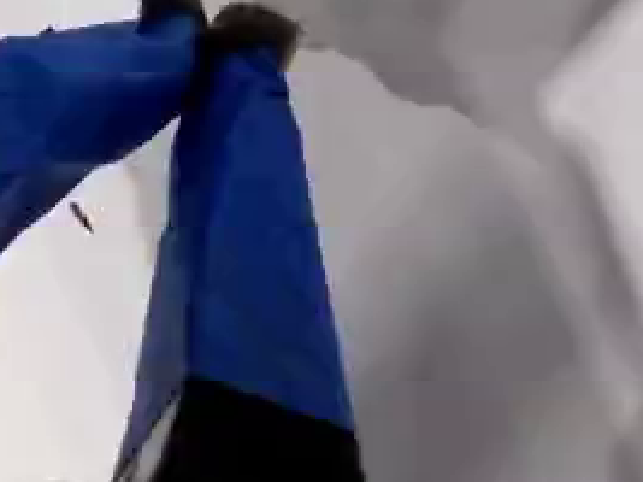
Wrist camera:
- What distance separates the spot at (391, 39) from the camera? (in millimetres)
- 169 mm
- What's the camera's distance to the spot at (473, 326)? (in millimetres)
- 175 mm
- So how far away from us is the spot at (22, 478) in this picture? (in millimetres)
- 227 mm
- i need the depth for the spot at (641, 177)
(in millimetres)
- 158 mm
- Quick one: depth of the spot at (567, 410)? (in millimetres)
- 171 mm
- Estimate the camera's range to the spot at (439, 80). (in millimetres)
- 167 mm
